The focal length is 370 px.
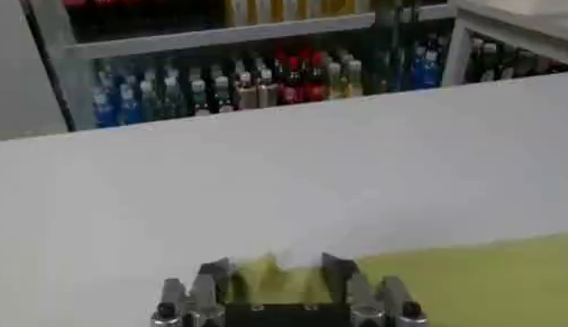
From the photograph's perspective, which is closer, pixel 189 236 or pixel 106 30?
pixel 189 236

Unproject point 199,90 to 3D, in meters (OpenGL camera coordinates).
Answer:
(-0.257, 0.219, -1.108)

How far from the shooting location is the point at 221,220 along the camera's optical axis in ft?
0.82

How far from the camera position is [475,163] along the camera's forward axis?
29.4 cm

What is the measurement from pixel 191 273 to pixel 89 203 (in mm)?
114

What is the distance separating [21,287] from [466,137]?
0.35 m

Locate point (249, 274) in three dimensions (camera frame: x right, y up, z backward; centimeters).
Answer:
(-2.0, -6.4, -21.2)

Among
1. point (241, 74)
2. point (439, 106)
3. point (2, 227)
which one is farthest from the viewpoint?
point (241, 74)

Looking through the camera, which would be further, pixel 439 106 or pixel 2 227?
pixel 439 106

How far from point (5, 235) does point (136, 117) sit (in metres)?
0.91

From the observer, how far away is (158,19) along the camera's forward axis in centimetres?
98.3

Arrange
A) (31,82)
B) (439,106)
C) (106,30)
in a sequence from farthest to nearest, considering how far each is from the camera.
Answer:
(31,82) → (106,30) → (439,106)

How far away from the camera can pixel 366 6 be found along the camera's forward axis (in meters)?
1.14

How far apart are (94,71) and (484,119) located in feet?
3.62

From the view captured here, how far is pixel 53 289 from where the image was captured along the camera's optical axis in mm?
206

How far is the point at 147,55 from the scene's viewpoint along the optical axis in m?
1.10

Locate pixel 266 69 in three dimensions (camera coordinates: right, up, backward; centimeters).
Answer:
(-5.5, 28.4, -113.0)

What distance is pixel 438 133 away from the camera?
33.3cm

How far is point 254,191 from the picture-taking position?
0.906 feet

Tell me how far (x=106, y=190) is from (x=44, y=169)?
3.09 inches

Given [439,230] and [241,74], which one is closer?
[439,230]

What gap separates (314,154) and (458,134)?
0.413 ft

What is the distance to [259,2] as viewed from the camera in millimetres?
1038
